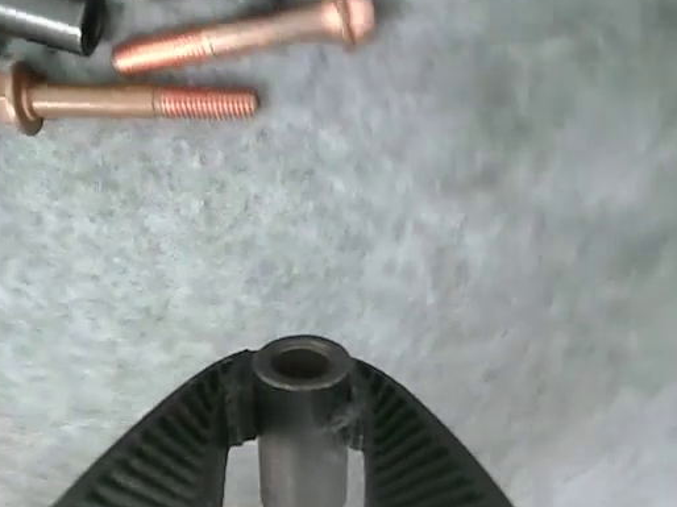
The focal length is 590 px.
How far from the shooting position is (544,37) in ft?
0.572

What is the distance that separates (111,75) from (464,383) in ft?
0.539

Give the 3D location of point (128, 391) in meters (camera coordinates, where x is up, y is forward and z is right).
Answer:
(-0.055, 0.235, -0.084)

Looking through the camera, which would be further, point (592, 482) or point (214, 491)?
point (592, 482)

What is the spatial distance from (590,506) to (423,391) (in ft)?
0.325

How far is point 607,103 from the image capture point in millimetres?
182

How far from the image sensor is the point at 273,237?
0.204m

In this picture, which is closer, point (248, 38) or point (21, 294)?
point (248, 38)

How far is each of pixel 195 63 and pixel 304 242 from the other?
0.066 metres

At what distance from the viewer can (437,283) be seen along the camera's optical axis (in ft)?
0.691

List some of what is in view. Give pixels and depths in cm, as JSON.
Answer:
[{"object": "black sleeve", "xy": [298, 427], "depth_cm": 11.6}]

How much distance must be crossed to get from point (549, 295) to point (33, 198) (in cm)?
18.0

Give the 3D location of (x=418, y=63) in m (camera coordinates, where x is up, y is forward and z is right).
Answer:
(0.056, 0.178, 0.023)

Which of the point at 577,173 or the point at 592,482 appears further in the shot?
the point at 592,482

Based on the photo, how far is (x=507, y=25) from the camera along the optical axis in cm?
17.3

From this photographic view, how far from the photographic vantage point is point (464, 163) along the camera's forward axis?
0.191 m

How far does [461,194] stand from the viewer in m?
0.196

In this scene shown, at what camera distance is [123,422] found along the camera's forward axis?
242mm
